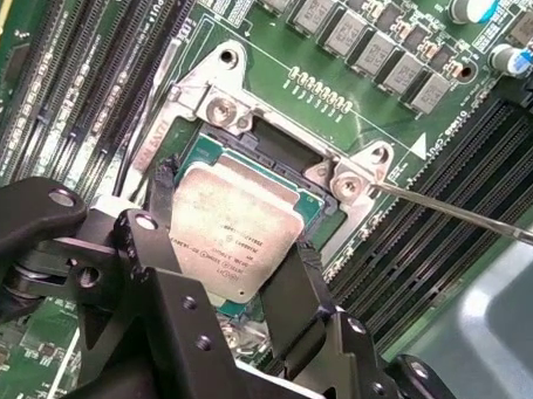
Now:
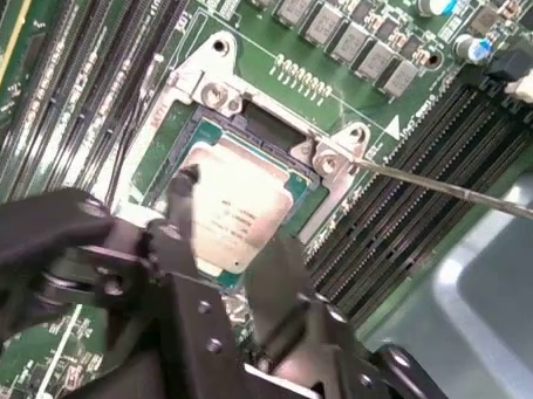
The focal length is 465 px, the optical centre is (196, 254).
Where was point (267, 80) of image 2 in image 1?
[280, 94]
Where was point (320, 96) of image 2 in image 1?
[339, 112]
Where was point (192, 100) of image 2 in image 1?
[196, 116]
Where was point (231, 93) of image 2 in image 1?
[240, 109]
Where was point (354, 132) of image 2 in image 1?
[376, 152]
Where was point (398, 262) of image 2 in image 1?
[422, 291]
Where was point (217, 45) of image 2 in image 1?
[224, 55]
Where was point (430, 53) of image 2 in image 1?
[463, 64]
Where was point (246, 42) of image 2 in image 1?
[257, 53]
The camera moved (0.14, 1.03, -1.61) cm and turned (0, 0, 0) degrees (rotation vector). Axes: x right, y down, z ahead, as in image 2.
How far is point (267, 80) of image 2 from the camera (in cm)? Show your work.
In image 1: (280, 94)
Lens distortion: small
Corrected for the turn = (280, 94) rotated by (0, 0, 0) degrees = (280, 94)
Parallax in y = 94 - 80 = 14 px
Pixels from centre = 94 - 254 = -160 px
Depth = (focal length · move down - pixels from centre · move ahead) / parallax = (465 · 1.03 - (-160) · (-1.61)) / 14 = (478.95 - 257.6) / 14 = 221.35 / 14 = 15.8 cm
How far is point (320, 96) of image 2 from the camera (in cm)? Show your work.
In image 1: (339, 112)
Lens distortion: small
Corrected for the turn = (339, 112) rotated by (0, 0, 0) degrees = (339, 112)
Parallax in x = 339 - 320 = 19 px
Pixels from centre = 339 - 196 = 143 px
Depth = (focal length · move right - pixels from centre · move ahead) / parallax = (465 · 0.14 - 143 · (-1.61)) / 19 = (65.1 - (-230.23)) / 19 = 295.33 / 19 = 15.5 cm
